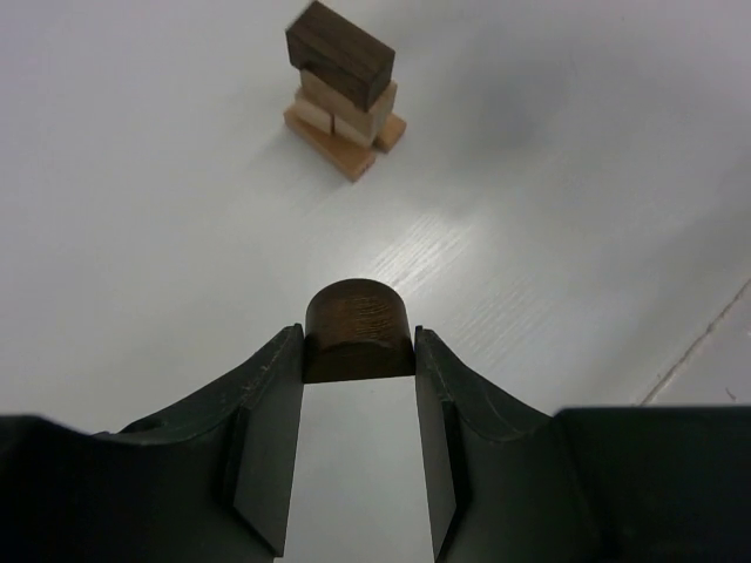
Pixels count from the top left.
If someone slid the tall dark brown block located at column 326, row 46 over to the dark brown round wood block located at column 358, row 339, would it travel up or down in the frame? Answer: down
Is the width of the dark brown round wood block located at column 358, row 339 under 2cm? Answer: nope
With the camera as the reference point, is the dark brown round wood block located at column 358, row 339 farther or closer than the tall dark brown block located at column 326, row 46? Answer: closer
